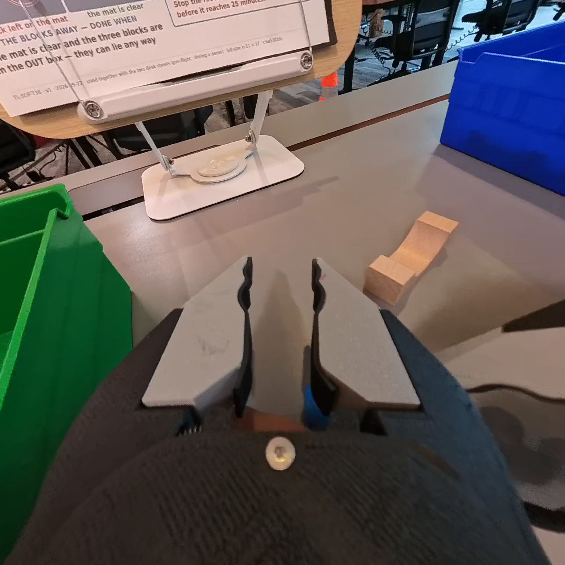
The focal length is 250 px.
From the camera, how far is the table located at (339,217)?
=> 27.9 centimeters
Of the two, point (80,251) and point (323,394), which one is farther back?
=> point (80,251)
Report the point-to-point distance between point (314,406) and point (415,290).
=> 12.7 centimeters
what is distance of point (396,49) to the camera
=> 226.9 centimeters
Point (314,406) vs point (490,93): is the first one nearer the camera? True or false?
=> true
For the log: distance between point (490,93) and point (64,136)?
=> 43.5 centimeters
